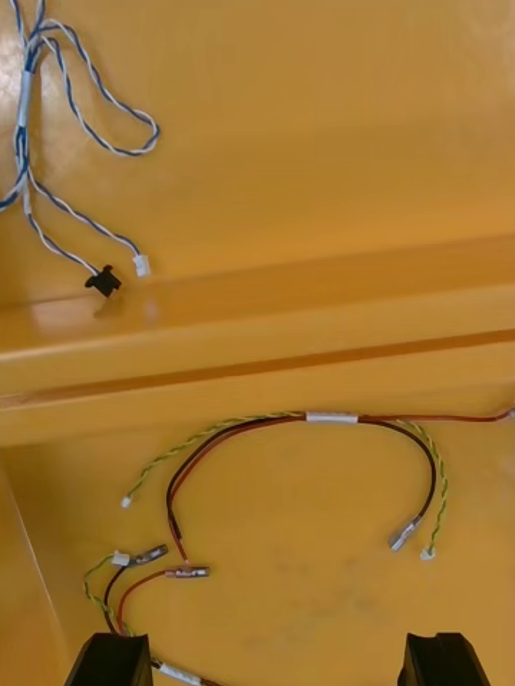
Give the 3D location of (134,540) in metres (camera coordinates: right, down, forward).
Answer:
(-0.062, 0.100, 0.283)

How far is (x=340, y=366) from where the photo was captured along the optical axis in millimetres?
184

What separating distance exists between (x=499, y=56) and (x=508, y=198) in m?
0.05

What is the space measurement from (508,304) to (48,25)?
193 mm

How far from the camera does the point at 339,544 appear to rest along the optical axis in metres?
0.28

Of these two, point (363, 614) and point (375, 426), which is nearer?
point (375, 426)

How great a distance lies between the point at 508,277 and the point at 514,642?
0.22m

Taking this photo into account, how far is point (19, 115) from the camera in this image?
8.78 inches

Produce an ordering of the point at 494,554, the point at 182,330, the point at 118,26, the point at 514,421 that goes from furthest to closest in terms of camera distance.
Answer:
the point at 494,554 > the point at 514,421 > the point at 118,26 > the point at 182,330

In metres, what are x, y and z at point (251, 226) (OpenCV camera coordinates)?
(-0.002, -0.048, 0.235)

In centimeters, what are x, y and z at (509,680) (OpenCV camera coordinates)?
(14.1, 18.9, 29.8)

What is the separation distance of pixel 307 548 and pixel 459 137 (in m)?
0.20

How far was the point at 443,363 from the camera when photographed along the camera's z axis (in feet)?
0.60

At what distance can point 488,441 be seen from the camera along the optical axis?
0.845ft

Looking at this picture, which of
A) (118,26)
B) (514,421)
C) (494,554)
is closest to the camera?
(118,26)

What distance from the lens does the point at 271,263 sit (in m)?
0.24

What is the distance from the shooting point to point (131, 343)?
187 millimetres

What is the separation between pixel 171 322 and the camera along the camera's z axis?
0.19 metres

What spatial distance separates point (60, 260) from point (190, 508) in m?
0.13

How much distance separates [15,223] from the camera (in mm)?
240

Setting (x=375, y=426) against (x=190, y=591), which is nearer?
(x=375, y=426)

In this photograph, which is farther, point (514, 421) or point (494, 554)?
point (494, 554)

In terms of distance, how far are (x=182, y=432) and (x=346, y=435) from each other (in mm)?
76
